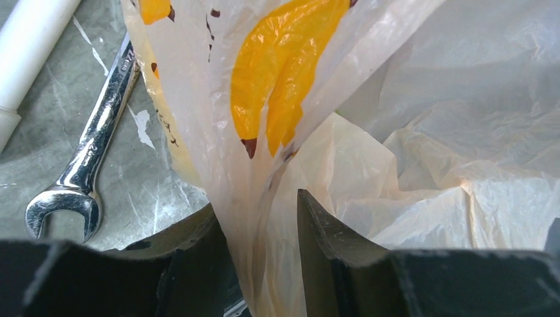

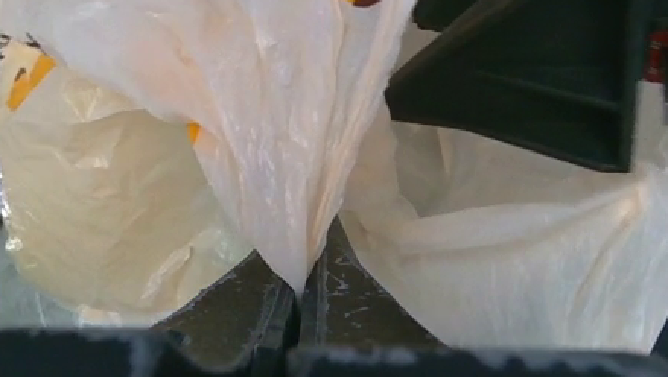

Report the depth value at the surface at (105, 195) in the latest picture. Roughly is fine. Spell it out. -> Eighteen centimetres
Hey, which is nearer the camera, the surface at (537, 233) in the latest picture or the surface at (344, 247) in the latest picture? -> The surface at (344, 247) in the latest picture
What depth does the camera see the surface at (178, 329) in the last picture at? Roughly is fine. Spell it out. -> Eight centimetres
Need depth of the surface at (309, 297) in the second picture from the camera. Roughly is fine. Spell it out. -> Nine centimetres
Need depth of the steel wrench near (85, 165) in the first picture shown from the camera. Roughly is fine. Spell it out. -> Twenty-two centimetres
